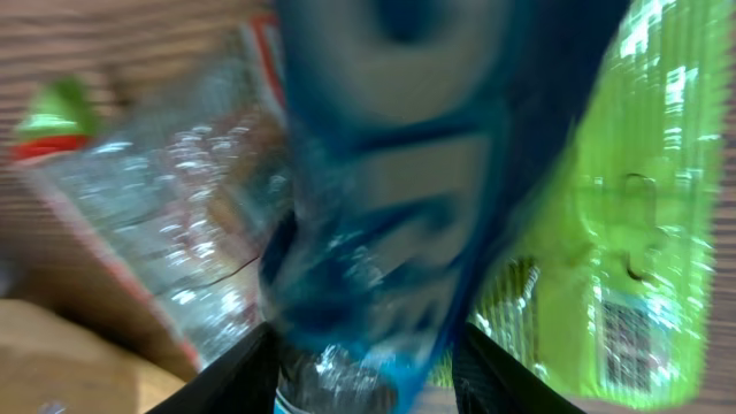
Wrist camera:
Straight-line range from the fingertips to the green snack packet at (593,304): 62 mm.
